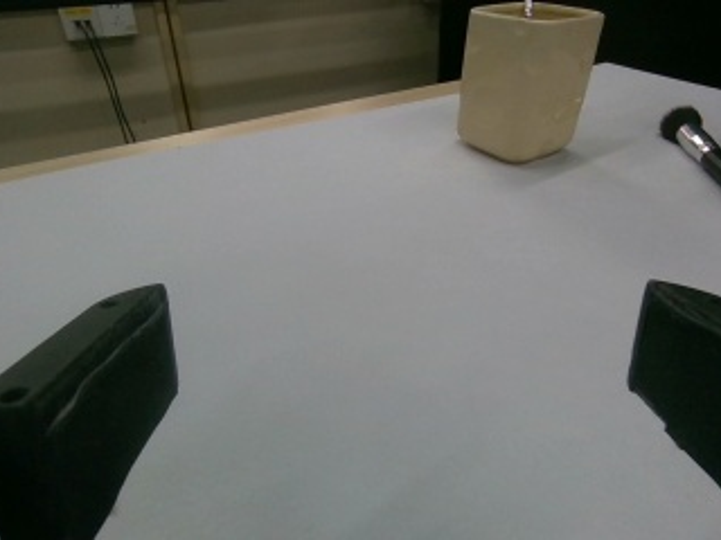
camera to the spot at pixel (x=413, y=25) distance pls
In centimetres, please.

169.0cm.

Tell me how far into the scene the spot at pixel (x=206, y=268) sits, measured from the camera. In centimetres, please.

27.9cm.

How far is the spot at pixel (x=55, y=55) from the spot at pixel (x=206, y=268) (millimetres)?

1234mm.

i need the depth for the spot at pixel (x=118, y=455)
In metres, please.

0.071m.

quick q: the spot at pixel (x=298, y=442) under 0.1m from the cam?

No.

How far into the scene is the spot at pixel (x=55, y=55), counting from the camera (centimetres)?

117.6cm.

